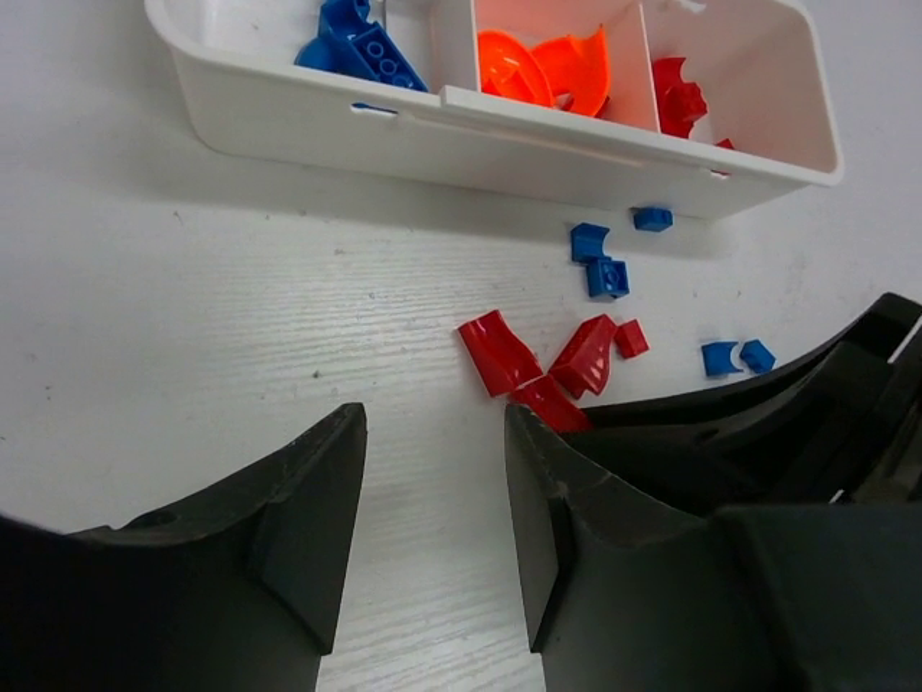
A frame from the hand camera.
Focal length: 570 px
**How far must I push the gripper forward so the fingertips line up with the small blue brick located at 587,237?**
Around 12.6 centimeters to go.

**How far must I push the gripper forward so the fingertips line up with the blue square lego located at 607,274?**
Around 10.9 centimeters to go.

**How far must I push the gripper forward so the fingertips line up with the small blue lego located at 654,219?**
Around 14.3 centimeters to go.

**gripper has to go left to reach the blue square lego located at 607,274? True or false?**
false

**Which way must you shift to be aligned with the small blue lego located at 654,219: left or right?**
right

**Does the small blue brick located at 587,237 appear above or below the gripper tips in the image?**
In the image, the small blue brick located at 587,237 is above the gripper tips.

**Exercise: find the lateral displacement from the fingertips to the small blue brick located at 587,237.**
About 6.3 centimeters right.

